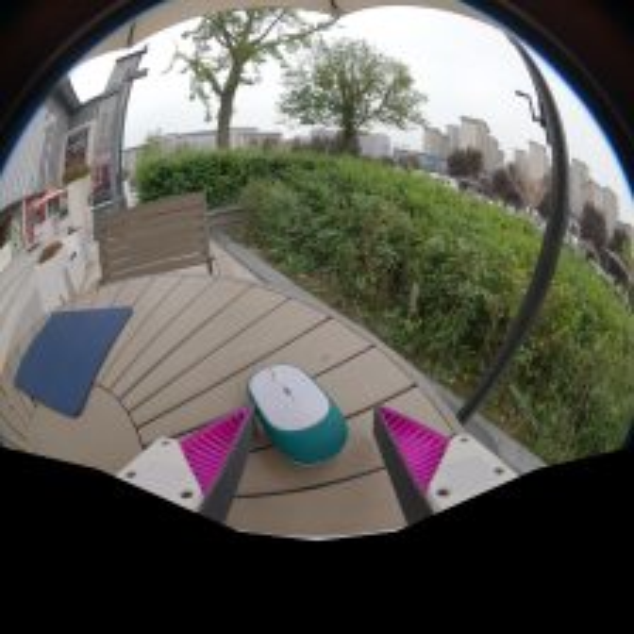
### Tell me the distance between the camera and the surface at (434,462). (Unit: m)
The surface at (434,462) has a depth from the camera of 0.08 meters.

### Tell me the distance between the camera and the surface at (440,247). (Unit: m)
The surface at (440,247) has a depth from the camera of 1.25 meters.

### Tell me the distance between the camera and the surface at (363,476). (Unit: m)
The surface at (363,476) has a depth from the camera of 0.16 meters.

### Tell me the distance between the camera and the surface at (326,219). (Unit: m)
The surface at (326,219) has a depth from the camera of 2.03 meters.

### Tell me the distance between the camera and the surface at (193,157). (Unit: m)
The surface at (193,157) has a depth from the camera of 2.32 meters.

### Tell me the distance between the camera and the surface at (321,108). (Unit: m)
The surface at (321,108) has a depth from the camera of 4.21 meters.

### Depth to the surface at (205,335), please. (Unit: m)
The depth of the surface at (205,335) is 0.27 meters.

